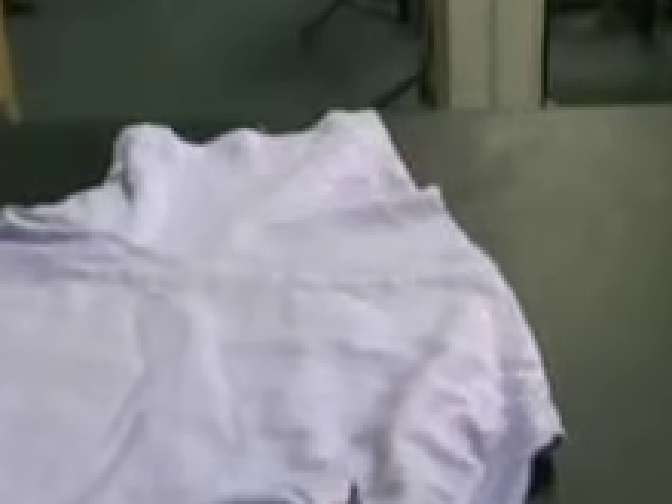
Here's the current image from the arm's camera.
Give the depth of the point at 181,163 relative to the camera.
The camera is 49.5 cm from the point at 181,163.
Tell which is farther away: the point at 371,197 or the point at 96,145.
It's the point at 96,145.
Distance of the point at 368,154 from the lens?
Maybe 50.5 cm.
The point at 282,148 — depth?
It's roughly 51.7 cm from the lens.
